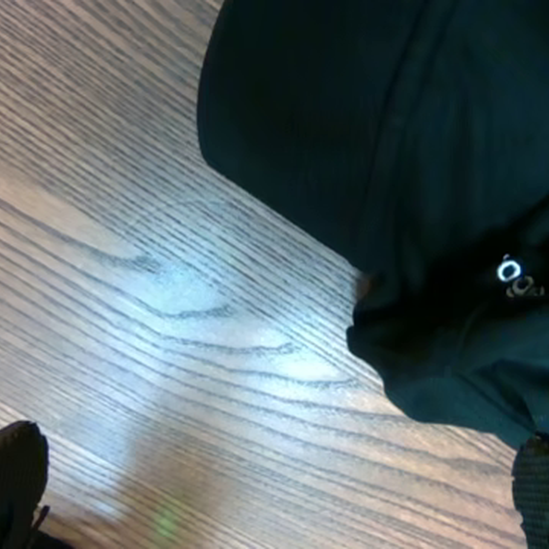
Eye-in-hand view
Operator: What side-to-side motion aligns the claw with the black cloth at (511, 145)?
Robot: 69 mm to the right.
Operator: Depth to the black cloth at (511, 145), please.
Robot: Depth: 148 mm.
